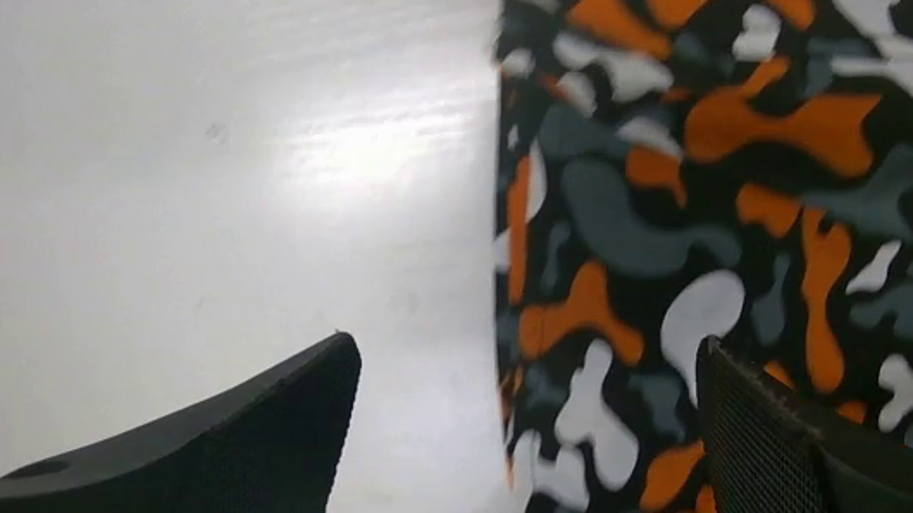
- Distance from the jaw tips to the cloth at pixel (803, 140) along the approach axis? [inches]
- The forward offset of the cloth at pixel (803, 140) from the gripper's fingertips along the gripper's axis is 4.5 in.
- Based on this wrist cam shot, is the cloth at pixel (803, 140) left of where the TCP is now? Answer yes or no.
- no
